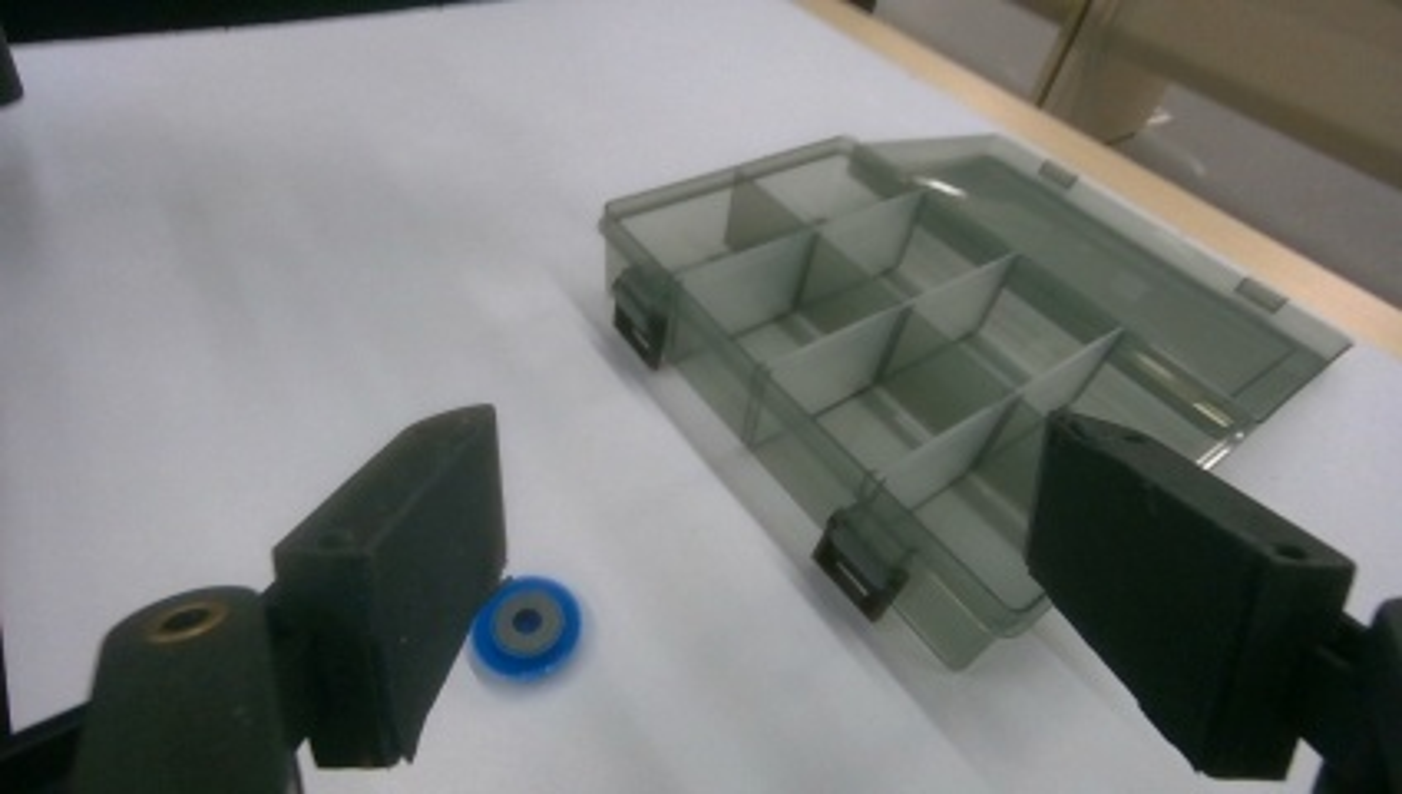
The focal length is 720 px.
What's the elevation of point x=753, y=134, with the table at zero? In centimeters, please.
0.0 cm
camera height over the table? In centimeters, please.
19.4 cm
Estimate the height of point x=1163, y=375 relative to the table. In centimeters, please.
3.3 cm
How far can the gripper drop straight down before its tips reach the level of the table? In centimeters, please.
10.8 cm
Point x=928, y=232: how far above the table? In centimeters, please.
2.6 cm
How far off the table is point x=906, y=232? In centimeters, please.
2.5 cm
